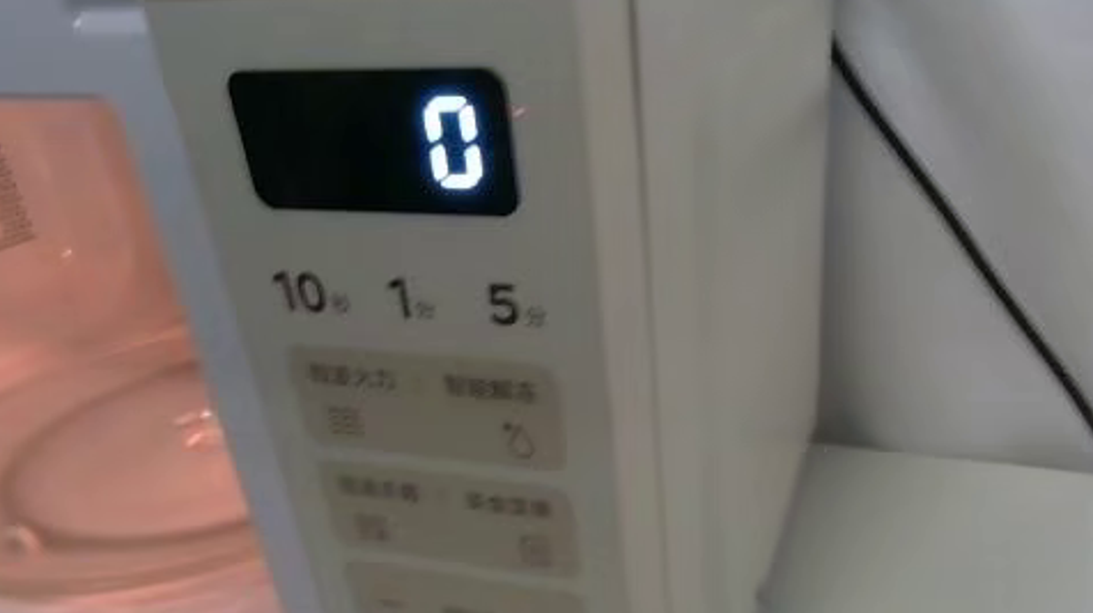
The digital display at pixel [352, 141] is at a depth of 155 millimeters.
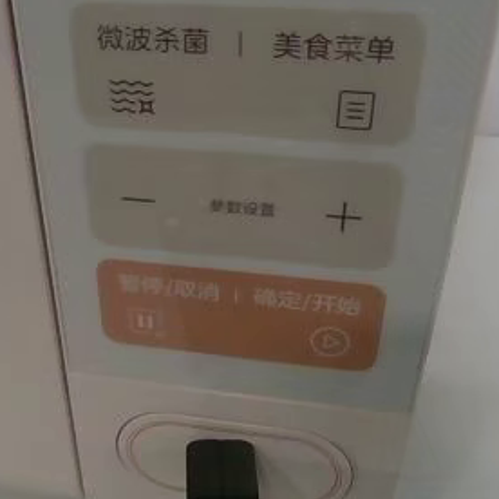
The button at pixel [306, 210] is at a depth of 134 millimeters.
